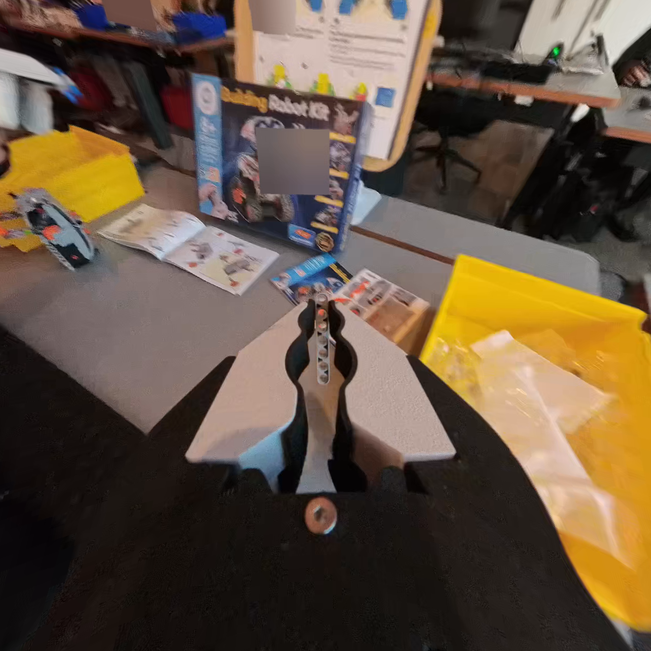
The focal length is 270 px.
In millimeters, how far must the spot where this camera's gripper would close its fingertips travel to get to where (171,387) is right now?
307

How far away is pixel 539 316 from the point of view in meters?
0.379

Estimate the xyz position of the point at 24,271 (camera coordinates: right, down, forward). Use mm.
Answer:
(-542, -97, 492)

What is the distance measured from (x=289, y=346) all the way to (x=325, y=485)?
0.259 meters

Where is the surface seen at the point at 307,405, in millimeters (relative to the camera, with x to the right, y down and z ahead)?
(-23, 103, 351)

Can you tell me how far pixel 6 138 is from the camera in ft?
0.992

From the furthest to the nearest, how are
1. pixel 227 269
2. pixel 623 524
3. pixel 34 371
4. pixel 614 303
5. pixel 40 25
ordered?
pixel 40 25
pixel 227 269
pixel 34 371
pixel 614 303
pixel 623 524

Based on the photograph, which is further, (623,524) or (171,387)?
(171,387)

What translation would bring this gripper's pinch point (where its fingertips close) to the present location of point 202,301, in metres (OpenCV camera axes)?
(-0.203, -0.027, 0.302)

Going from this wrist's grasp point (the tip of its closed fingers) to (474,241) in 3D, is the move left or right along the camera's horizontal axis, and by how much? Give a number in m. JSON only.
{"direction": "right", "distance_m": 0.310}

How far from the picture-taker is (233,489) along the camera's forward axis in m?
0.060

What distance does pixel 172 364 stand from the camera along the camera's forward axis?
384 millimetres

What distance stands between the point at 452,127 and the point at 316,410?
2.225m

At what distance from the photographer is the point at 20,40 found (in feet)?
8.385

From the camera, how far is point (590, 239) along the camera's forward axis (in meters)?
1.720

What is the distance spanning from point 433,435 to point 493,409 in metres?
0.259

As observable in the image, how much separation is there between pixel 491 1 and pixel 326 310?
1737 millimetres

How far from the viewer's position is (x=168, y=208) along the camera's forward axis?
0.621 metres

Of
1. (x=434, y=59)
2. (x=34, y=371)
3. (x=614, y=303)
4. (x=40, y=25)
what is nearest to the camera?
(x=614, y=303)

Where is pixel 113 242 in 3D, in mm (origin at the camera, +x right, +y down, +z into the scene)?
(-424, -165, 546)

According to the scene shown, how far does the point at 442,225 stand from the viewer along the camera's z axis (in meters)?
0.597

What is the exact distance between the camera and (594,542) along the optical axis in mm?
218

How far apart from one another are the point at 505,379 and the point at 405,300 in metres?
0.205

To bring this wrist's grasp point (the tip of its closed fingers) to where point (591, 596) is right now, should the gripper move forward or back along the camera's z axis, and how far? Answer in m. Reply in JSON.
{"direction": "back", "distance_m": 0.109}

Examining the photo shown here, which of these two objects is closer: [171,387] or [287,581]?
[287,581]

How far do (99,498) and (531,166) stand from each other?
3326 mm
